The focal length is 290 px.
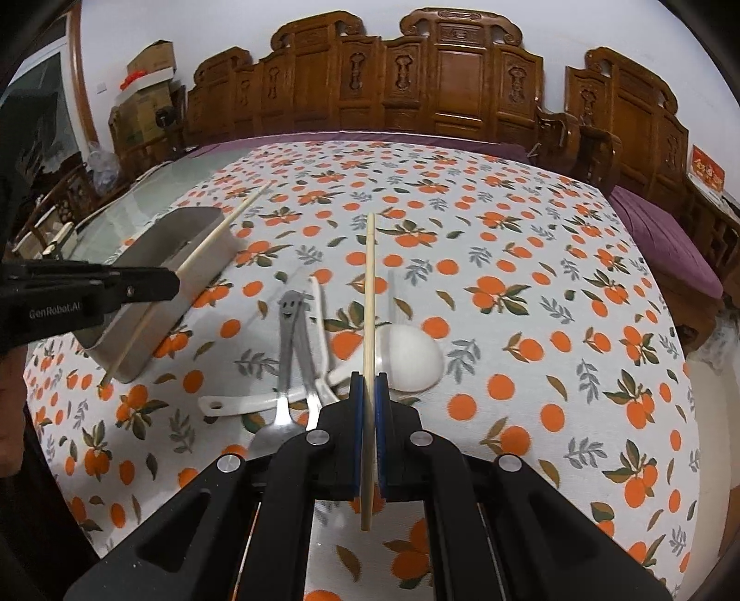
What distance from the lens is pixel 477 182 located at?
1.295 ft

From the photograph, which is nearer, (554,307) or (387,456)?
(387,456)

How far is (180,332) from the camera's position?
0.225 metres

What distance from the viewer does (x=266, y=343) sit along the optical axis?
0.697 ft

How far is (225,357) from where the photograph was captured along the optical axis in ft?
0.672

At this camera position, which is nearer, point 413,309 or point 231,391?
point 231,391

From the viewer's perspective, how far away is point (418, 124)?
1.007 meters

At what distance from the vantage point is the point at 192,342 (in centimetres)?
21.6

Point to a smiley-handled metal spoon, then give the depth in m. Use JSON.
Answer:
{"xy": [289, 324], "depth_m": 0.223}

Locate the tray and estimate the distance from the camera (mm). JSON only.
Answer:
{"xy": [194, 227], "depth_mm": 310}

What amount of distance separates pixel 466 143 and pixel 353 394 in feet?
3.653

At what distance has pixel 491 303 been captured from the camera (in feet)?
0.747

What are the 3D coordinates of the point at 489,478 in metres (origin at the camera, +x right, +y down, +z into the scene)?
(0.033, 0.045, 0.063)

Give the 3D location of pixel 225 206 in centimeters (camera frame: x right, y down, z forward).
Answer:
(-23.0, -16.9, 39.4)

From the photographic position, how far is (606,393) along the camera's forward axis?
15.8 centimetres

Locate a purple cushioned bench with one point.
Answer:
[662, 241]

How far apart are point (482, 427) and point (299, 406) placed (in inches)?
4.70

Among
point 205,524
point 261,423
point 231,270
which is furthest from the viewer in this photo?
point 231,270

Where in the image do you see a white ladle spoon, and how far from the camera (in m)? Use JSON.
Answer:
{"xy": [412, 356], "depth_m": 0.177}

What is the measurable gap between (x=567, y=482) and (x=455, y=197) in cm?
35.7

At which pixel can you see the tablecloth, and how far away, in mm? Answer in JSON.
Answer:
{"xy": [532, 287], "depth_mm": 237}

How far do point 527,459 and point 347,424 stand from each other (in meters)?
0.132
